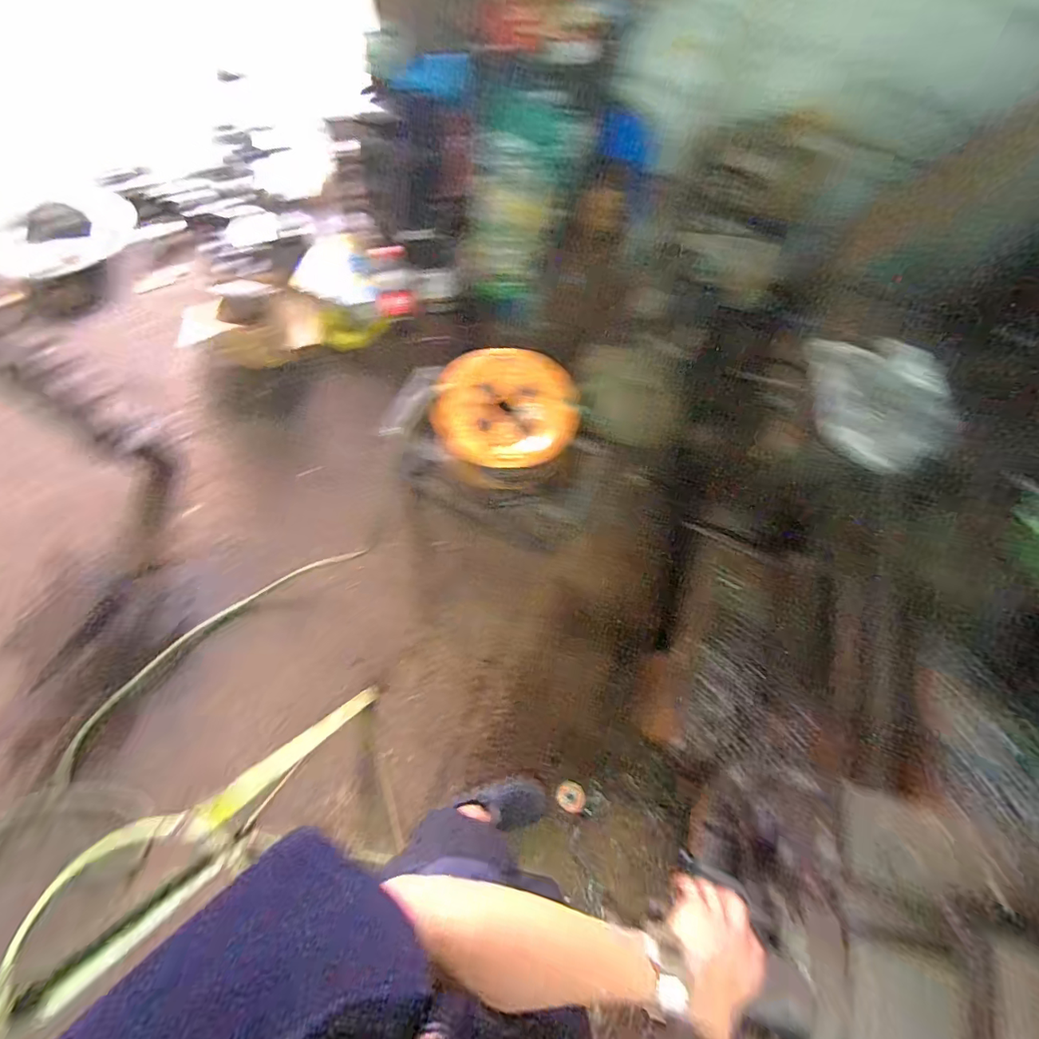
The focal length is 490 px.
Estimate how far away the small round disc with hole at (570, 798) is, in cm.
135.2
